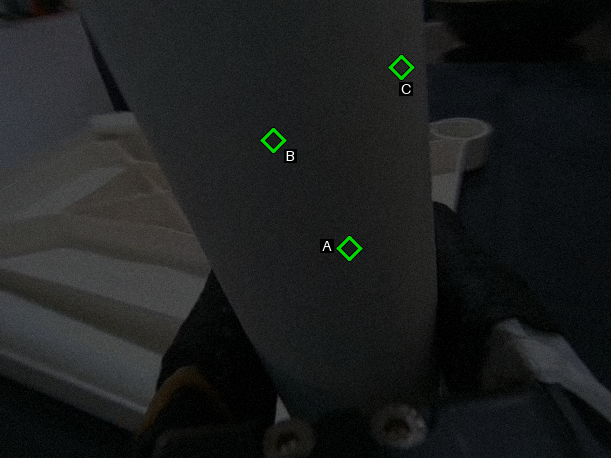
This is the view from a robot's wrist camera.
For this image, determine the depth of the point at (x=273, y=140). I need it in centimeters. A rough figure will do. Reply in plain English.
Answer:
I'd say 5 centimeters.
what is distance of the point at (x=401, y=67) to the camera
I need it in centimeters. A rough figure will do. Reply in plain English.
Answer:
6 centimeters.
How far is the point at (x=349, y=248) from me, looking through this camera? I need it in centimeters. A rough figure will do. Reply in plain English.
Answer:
Somewhere near 5 centimeters.
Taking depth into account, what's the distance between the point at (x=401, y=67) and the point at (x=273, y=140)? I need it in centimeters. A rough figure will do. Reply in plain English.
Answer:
About 2 centimeters.
